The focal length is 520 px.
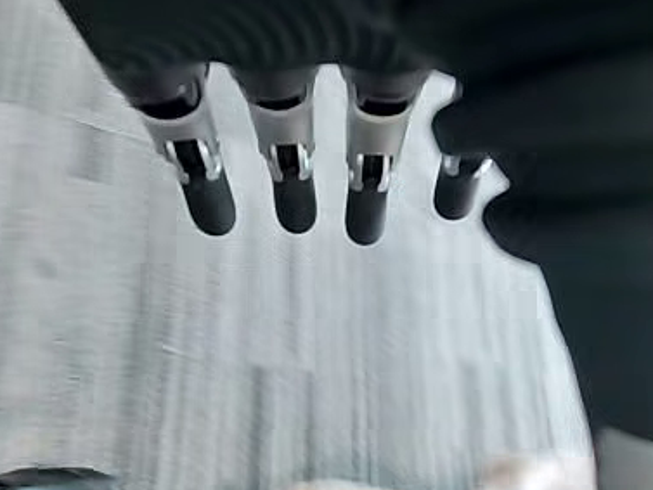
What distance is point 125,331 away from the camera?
21.04 inches

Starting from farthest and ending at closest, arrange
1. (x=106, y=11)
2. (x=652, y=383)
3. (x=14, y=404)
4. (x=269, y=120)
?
(x=14, y=404), (x=269, y=120), (x=106, y=11), (x=652, y=383)

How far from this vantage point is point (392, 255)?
73.2 centimetres

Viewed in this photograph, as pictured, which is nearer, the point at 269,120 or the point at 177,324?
the point at 269,120

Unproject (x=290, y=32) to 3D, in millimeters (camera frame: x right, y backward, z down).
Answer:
(-6, -85, -33)

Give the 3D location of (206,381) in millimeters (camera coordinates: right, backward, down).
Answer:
(-130, -552, 149)

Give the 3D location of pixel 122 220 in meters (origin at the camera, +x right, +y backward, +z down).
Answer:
(-0.221, -0.570, -0.025)

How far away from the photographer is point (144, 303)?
55.2 centimetres

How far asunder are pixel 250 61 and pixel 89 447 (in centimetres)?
49.9

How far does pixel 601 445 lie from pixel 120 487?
1.711 feet

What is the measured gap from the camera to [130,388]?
517 millimetres

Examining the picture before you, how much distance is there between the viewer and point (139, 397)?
518 mm

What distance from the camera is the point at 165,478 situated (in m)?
0.501

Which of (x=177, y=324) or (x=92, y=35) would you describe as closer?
(x=92, y=35)

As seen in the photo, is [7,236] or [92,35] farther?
[7,236]

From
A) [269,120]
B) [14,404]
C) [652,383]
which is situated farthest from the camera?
[14,404]

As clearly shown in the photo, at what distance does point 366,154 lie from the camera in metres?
0.157

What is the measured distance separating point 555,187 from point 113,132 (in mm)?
612

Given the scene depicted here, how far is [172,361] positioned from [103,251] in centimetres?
13.6

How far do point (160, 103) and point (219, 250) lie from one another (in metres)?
0.505

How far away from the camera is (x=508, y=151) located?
6.1cm

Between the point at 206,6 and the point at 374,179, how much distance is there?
0.307ft

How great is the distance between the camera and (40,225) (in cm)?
53.3
